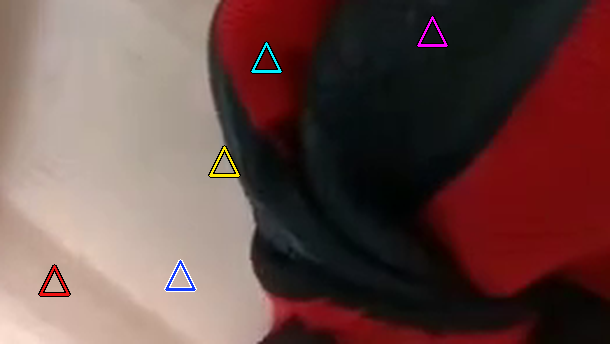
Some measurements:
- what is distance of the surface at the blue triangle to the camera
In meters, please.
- 0.112m
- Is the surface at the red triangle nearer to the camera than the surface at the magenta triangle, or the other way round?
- the surface at the magenta triangle
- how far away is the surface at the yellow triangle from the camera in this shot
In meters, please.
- 0.103m
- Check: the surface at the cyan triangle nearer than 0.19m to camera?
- yes
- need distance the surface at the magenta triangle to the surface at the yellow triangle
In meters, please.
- 0.037m
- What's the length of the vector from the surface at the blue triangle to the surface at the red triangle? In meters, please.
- 0.019m
